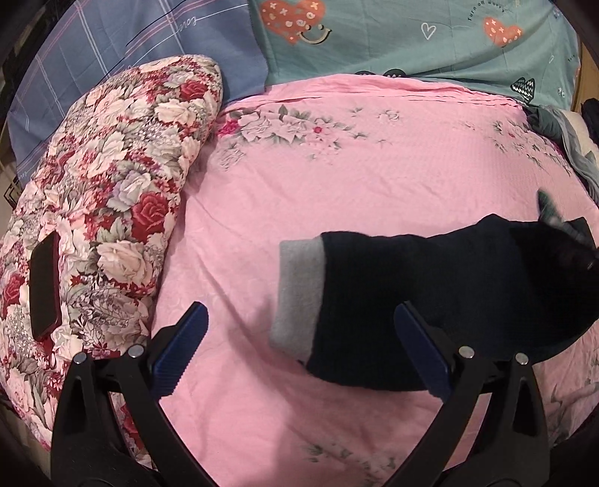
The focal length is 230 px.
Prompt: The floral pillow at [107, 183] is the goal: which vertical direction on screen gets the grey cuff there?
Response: up

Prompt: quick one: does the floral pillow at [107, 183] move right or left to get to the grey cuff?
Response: right

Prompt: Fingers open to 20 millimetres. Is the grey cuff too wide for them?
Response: yes

